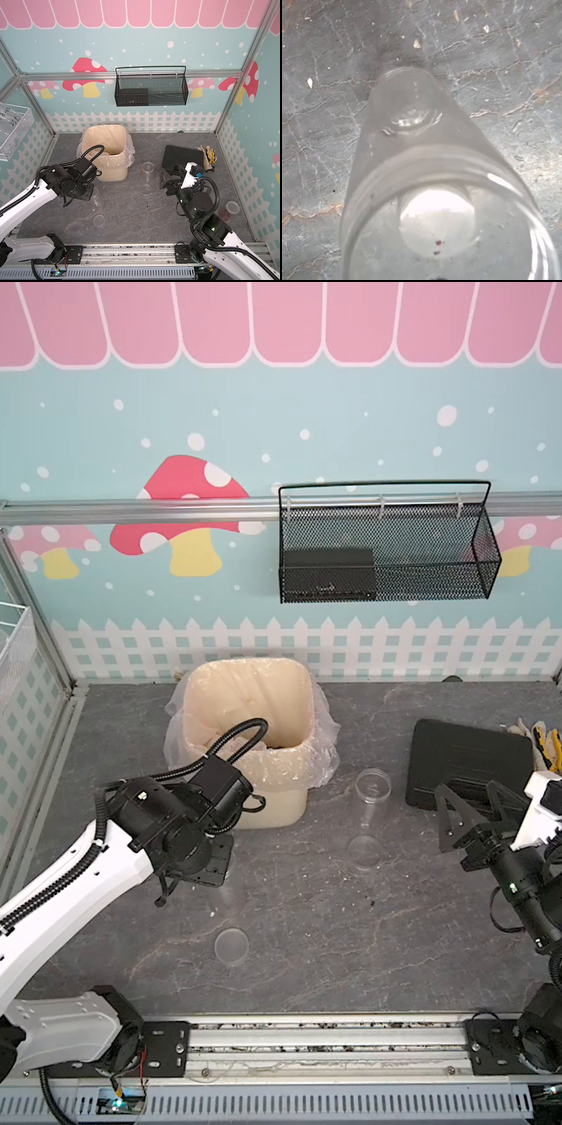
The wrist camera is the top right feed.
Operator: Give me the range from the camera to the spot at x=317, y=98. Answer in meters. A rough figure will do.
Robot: Around 0.25 m
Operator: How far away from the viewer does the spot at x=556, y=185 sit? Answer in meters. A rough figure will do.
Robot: Around 0.29 m
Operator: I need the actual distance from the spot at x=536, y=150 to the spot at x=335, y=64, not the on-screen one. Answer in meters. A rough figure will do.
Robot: Around 0.15 m
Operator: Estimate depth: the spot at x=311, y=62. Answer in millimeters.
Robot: Around 246 mm
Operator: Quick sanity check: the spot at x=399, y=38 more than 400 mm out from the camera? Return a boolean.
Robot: False
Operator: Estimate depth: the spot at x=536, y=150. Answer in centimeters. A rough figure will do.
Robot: Around 28 cm
